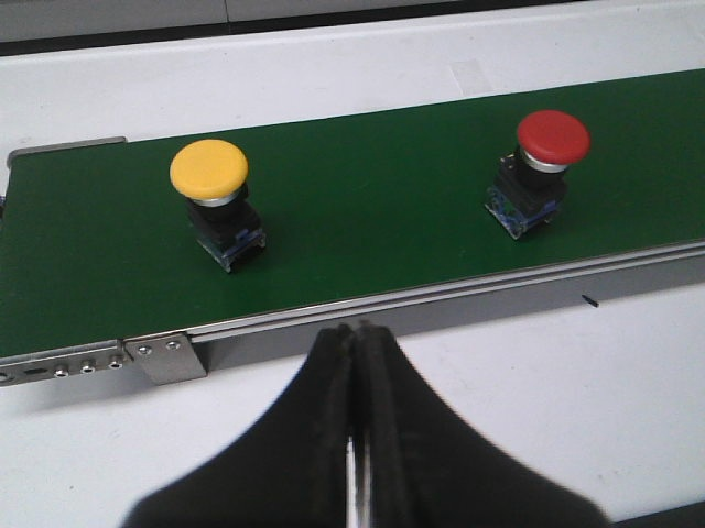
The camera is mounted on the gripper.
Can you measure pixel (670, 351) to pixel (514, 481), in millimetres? I'd say 378 millimetres.
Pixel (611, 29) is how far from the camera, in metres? Estimated at 0.581 metres.
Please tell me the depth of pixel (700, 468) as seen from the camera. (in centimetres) The camera is 33.8 centimetres from pixel (700, 468).
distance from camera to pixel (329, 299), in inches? It's 12.4 inches away.
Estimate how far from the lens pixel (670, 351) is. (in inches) About 15.0 inches.
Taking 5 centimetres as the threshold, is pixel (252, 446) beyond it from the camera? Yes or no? Yes
